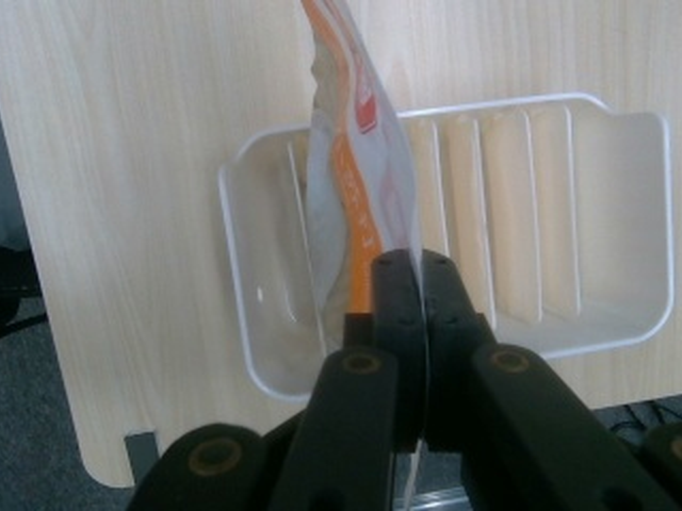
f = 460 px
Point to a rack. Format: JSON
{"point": [619, 213]}
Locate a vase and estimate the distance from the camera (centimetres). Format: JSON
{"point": null, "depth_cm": null}
